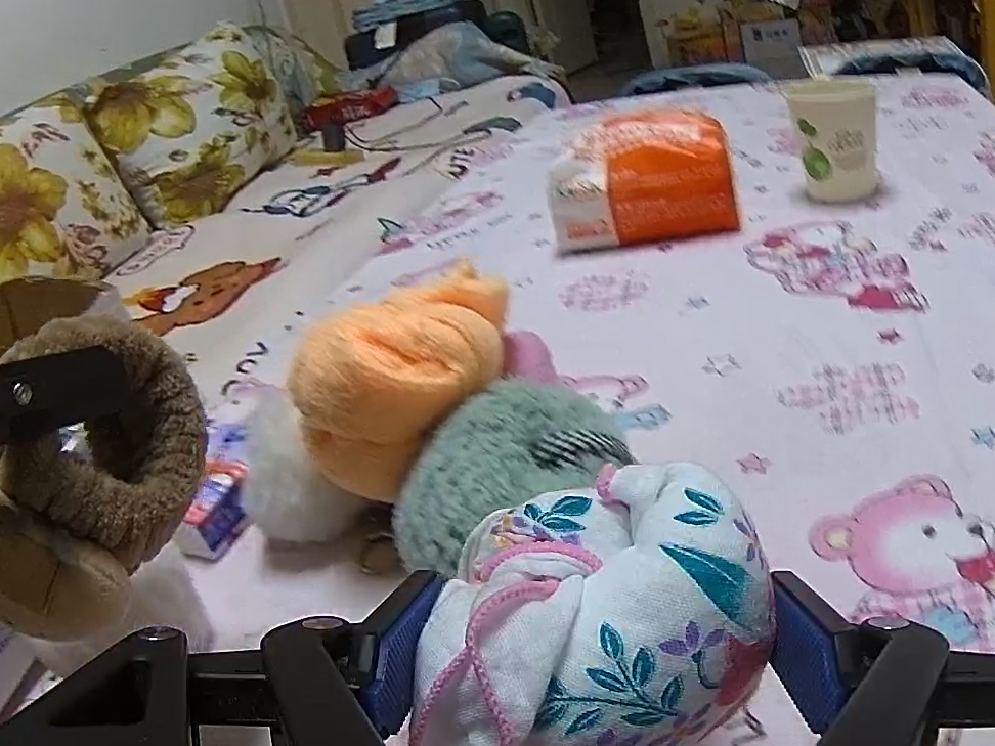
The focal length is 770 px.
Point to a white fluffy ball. (287, 472)
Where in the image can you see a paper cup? (835, 139)
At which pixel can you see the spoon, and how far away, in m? no spoon visible
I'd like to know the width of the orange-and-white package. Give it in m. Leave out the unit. 0.11
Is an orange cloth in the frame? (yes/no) yes
